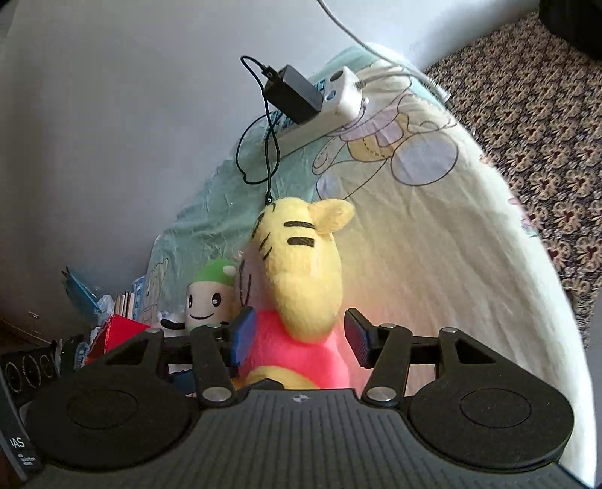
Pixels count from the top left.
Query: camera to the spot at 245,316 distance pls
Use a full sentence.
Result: The estimated depth of the spot at 245,316 from the camera is 0.116m.
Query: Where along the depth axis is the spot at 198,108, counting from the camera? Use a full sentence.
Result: The camera is separated from the spot at 198,108 by 0.486m.
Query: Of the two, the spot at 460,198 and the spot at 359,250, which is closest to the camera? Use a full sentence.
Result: Of the spot at 359,250 and the spot at 460,198, the one nearer the lens is the spot at 460,198.
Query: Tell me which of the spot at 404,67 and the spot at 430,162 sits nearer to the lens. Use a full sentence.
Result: In this photo, of the spot at 404,67 and the spot at 430,162, the one closer to the camera is the spot at 430,162.
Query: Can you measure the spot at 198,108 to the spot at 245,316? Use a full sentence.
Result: In the real scene, the spot at 198,108 and the spot at 245,316 are separated by 0.509m, point to point.
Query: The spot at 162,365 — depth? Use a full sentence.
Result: The depth at the spot at 162,365 is 0.067m.
